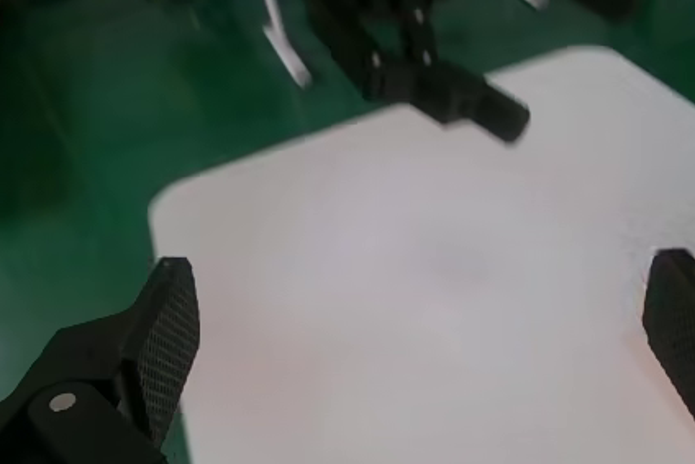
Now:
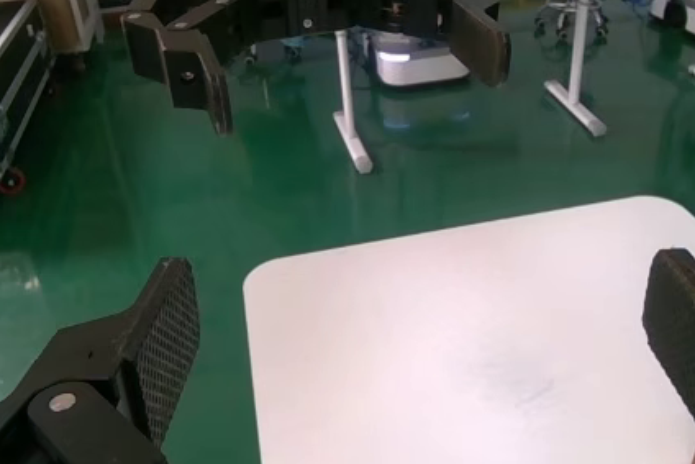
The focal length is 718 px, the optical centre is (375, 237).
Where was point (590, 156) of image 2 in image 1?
[537, 30]
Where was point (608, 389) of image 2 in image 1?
[554, 258]
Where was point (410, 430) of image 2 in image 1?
[344, 337]
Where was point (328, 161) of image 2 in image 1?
[273, 82]
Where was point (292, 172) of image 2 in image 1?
[230, 97]
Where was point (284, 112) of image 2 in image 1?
[213, 35]
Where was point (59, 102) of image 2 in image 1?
out of view
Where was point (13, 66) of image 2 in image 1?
out of view
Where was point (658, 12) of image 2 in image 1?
out of view
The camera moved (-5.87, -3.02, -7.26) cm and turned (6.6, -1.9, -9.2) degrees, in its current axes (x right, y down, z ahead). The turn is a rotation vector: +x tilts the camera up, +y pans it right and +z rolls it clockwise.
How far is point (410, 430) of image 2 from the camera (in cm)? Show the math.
Same point in image 1: (344, 337)
Lens distortion: small
With the camera's turn undone = (344, 337) rotated by (-6.6, 1.9, 9.2) degrees = (345, 418)
Shift in x = 345 − 410 = -65 px
Pixels from centre = 345 − 375 = -30 px
Depth = (focal length × move right − pixels from centre × move ahead) ÷ shift = (718 × (-5.87) − (-30) × (-7.26)) ÷ (-65) = (-4214.66 − 217.8) ÷ (-65) = -4432.46 ÷ (-65) = 68.2 cm
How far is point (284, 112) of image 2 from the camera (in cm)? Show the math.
Same point in image 1: (213, 35)
Lens distortion: small
With the camera's turn undone = (213, 35) rotated by (-6.6, 1.9, 9.2) degrees = (268, 102)
Shift in x = 268 − 284 = -16 px
Pixels from centre = 268 − 375 = -107 px
Depth = (focal length × move right − pixels from centre × move ahead) ÷ shift = (718 × (-5.87) − (-107) × (-7.26)) ÷ (-16) = (-4214.66 − 776.82) ÷ (-16) = -4991.48 ÷ (-16) = 312.0 cm
